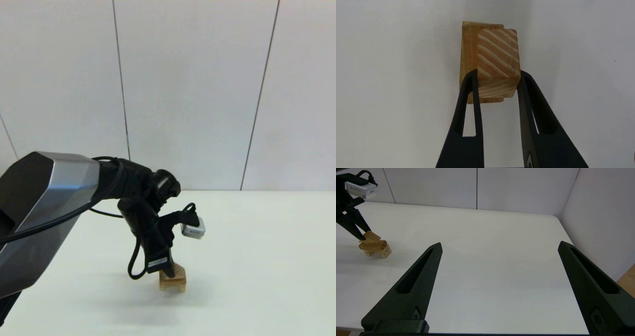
Find the distance between the spot at <620, 51> and the triangular building block at pixel <497, 55>.
Answer: 15.5 centimetres
If I'm looking through this camera, how far away is the spot at <339, 58>?
Answer: 17.3 centimetres
I'd like the distance from the camera to the spot at <620, 51>.
Answer: 19.7 centimetres
